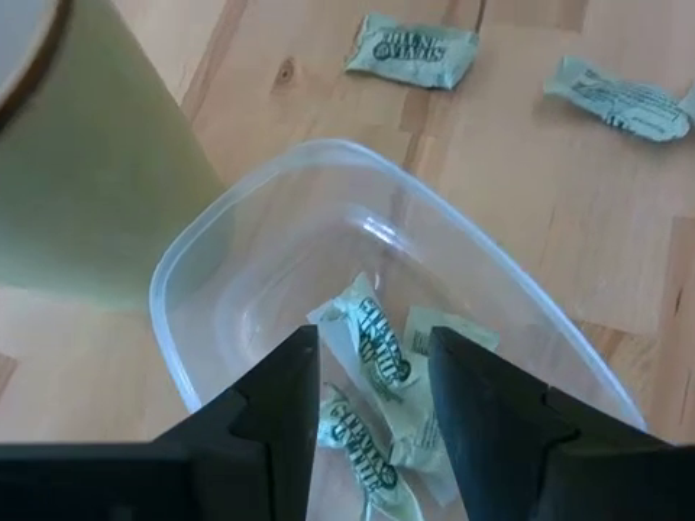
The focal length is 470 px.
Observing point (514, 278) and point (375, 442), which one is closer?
point (375, 442)

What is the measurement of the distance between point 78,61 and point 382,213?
121 millimetres

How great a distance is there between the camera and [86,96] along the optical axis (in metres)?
0.106

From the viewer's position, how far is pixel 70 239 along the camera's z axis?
4.85 inches

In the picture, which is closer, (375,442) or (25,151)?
(25,151)

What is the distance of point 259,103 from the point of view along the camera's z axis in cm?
22.1

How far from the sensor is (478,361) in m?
0.086

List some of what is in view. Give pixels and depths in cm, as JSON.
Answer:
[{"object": "bin", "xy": [206, 275], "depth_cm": 18.6}]

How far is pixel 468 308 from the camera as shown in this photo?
0.176 meters

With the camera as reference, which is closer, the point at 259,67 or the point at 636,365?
the point at 636,365

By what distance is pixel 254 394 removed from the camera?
0.071 m

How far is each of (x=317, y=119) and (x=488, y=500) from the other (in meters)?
0.176

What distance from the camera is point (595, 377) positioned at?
162 mm

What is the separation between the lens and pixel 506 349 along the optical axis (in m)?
0.169

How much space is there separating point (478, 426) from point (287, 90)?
18.6cm

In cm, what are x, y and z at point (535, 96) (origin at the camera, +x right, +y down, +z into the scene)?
(7.9, -7.0, 20.1)

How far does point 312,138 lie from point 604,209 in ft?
0.403

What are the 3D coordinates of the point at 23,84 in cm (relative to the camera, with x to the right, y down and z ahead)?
(-6.3, -3.4, 8.9)
